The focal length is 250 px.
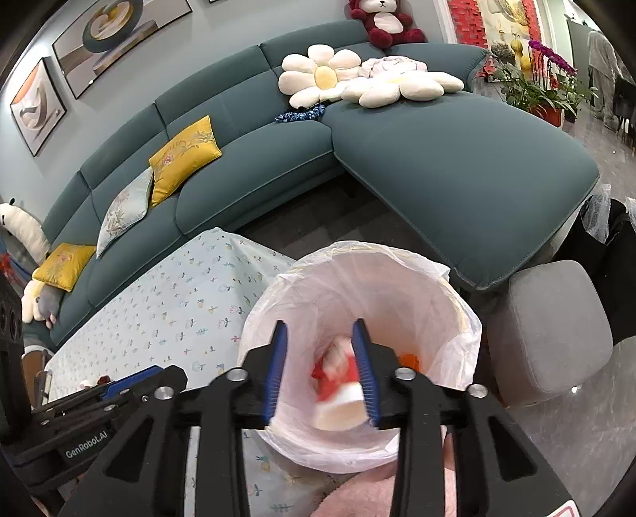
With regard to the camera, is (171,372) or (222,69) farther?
(222,69)

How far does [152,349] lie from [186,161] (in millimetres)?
881

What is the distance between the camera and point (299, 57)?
39.40 inches

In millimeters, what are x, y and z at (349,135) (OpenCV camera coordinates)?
(100, -440, 737)

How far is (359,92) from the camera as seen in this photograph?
0.776 meters

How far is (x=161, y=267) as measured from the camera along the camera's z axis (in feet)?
1.655

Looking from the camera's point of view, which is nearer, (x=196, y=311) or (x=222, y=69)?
(x=196, y=311)

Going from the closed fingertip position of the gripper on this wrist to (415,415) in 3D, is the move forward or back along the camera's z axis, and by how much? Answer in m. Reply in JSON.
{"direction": "back", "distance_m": 0.072}

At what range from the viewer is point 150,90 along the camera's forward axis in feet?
3.137

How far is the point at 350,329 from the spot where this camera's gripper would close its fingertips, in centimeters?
30.3

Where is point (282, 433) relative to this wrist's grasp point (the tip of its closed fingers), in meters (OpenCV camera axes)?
(-0.036, 0.117, 0.061)

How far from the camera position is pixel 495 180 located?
0.393 metres

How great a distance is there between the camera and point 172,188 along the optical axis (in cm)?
94.0

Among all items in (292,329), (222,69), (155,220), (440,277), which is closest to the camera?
(440,277)

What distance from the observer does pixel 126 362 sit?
1.159 feet

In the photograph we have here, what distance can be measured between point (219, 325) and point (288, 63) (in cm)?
138.0

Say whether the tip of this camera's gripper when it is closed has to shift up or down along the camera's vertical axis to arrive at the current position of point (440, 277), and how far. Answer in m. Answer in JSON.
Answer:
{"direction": "up", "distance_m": 0.026}

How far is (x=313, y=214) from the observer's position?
1154 mm

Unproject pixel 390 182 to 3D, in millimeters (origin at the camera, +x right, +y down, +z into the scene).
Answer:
(176, -210, 567)

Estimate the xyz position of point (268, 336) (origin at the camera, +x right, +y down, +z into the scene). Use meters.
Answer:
(-0.062, 0.084, 0.291)

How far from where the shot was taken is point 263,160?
84.2 centimetres

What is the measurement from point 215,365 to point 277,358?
25.2cm

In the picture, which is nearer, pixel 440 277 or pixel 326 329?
pixel 440 277

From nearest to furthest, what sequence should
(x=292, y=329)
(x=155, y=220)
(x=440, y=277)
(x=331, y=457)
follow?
(x=331, y=457), (x=440, y=277), (x=292, y=329), (x=155, y=220)

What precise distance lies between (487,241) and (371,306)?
0.246 meters

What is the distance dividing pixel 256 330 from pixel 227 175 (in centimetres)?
75.5

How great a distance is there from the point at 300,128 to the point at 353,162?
33.7 centimetres
